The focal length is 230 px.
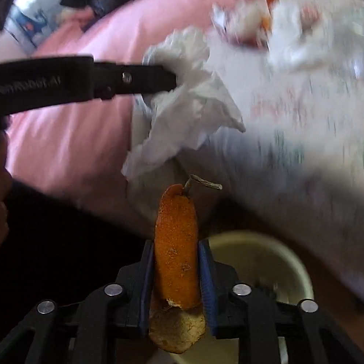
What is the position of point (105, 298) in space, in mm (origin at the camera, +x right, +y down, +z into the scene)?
(-28, 42, 71)

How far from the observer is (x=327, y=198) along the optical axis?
15.1 centimetres

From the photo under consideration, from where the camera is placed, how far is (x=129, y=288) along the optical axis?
0.265ft

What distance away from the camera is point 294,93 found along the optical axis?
0.185 metres

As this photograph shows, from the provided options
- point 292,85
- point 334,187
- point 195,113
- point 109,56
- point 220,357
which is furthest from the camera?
point 109,56

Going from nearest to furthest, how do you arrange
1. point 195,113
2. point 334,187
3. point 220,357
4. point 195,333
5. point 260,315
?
point 260,315, point 195,333, point 195,113, point 334,187, point 220,357

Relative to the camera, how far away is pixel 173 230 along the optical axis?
118mm

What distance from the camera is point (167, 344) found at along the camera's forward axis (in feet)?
0.290

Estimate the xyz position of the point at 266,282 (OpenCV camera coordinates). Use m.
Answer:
(0.186, 0.217, 0.432)

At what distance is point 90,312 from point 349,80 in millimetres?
275

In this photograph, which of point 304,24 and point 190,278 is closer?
point 190,278

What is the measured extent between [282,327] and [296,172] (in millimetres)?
129

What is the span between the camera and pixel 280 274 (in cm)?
39.2

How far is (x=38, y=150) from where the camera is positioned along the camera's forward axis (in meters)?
0.283

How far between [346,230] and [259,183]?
96 mm

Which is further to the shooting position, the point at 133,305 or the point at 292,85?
the point at 292,85

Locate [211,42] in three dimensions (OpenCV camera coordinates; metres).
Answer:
(0.047, -0.217, 0.302)

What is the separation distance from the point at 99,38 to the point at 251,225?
617mm

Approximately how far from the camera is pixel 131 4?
26.72 inches

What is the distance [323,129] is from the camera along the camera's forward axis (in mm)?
153

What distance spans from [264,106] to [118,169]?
21.5 cm

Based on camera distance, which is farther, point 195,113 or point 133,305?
point 195,113

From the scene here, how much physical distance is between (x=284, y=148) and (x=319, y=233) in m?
0.101
